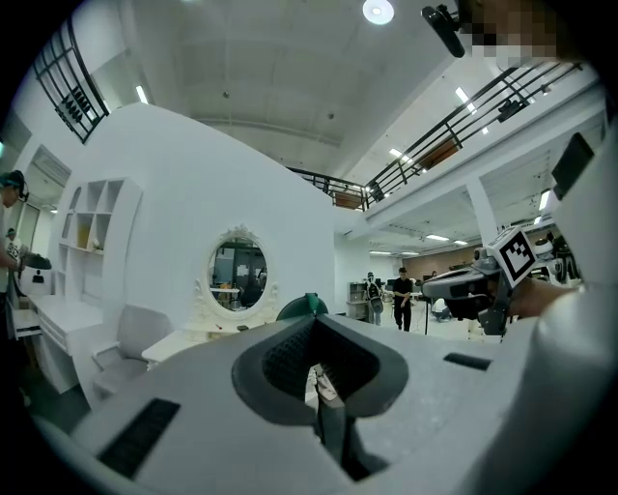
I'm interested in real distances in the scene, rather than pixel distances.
How far is the spot at [194, 180] away from the spot at [318, 181]? Roughly is fine. Reply in plain English. The estimated distance from the spot at [318, 181] to the spot at [194, 180] is 296 centimetres.
Estimate depth: the spot at [318, 181]. Roughly is fine. Reply in plain English. From the lens, the spot at [318, 181] is about 354 centimetres away.
What's the range from the camera to the spot at [275, 316]? Roughly is fine. Reply in plain English. The distance from the camera to the spot at [275, 316] is 104 centimetres.
How far from the camera would you say the spot at [412, 149] is? Roughly is fine. Reply in plain English. Judging by eye, the spot at [412, 149] is 256 centimetres from the camera.
Compute the depth of the spot at [194, 180] in camera coordinates. Roughly is fine. Reply in plain English. Judging by eye, the spot at [194, 180] is 106 centimetres from the camera.
what is the distance from camera to the spot at [320, 279] minus the distance to the spot at [217, 251]
Roughly is fine. Reply in plain English. The depth of the spot at [320, 279] exceeds that of the spot at [217, 251] by 24 centimetres.
Please determine how far apart the spot at [412, 149] and the spot at [275, 316] are. Roughly is fine. Reply in plain English. The vector from the spot at [412, 149] to the spot at [275, 316] has a length of 402 centimetres.
What is the distance between the camera and the spot at [306, 240]? Roughly is fine. Reply in plain English. The estimated depth of the spot at [306, 240] from the camera is 130 centimetres.
